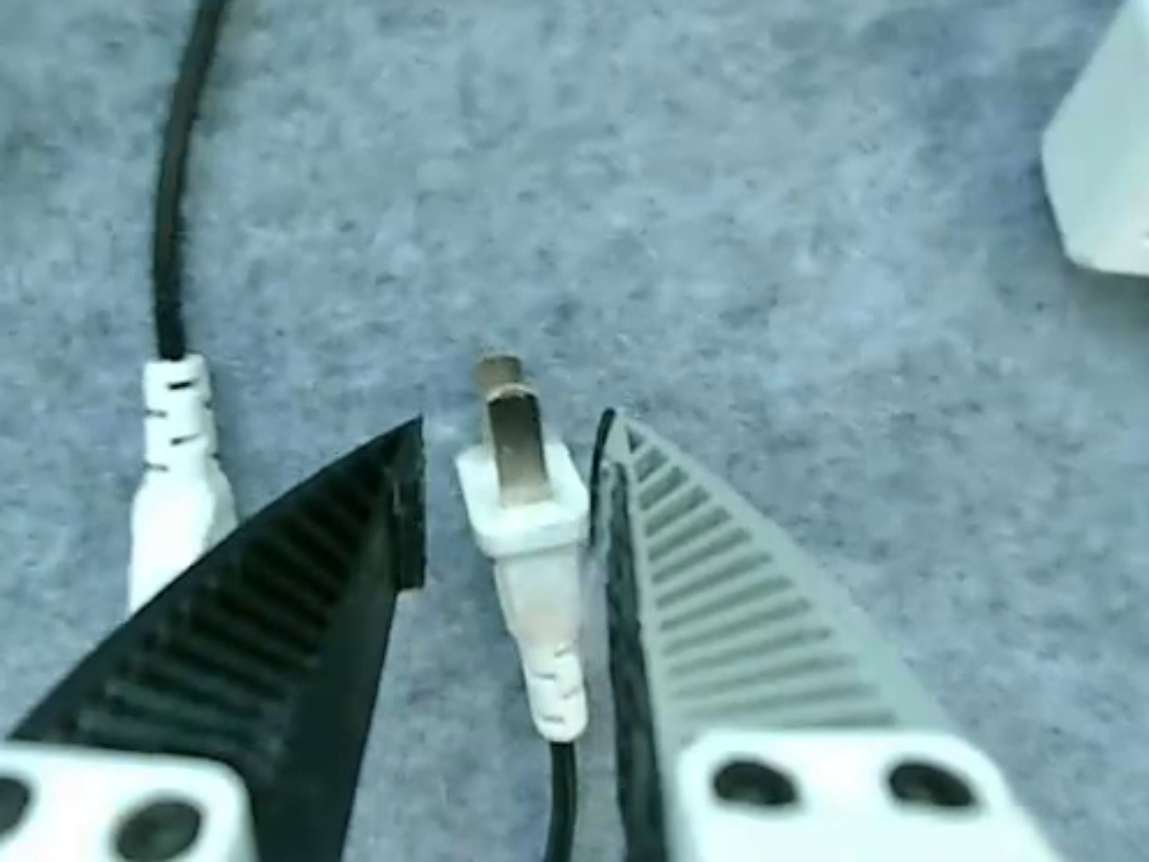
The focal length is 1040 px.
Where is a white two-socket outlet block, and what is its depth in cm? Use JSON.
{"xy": [1138, 133], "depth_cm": 10.3}
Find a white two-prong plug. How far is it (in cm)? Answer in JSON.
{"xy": [186, 501], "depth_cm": 13.6}
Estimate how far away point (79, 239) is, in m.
0.142
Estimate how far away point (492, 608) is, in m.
0.147
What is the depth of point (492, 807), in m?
0.153
